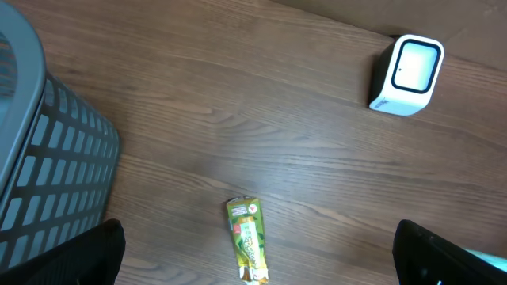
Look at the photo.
Q: Would you say the grey basket at (59, 138) is less than 60 centimeters from the gripper's fingertips?
A: Yes
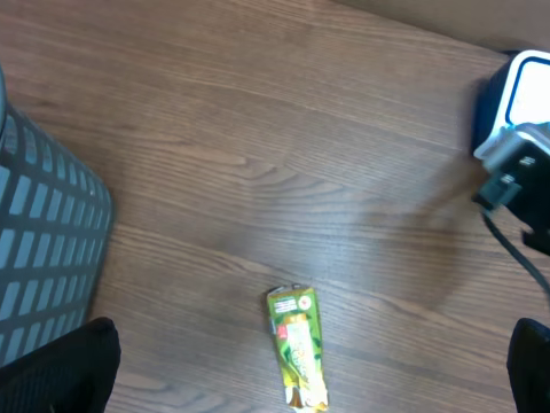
Q: Would you say the grey basket at (24, 200) is less than 10 centimeters from the gripper's fingertips?
A: No
